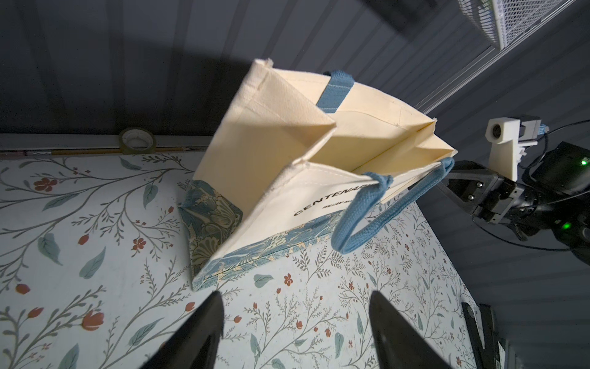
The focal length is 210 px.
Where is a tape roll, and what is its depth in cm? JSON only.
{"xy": [137, 140], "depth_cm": 30.2}
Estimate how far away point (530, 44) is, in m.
0.545
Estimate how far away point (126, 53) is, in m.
0.225
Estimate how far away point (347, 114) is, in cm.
22.0
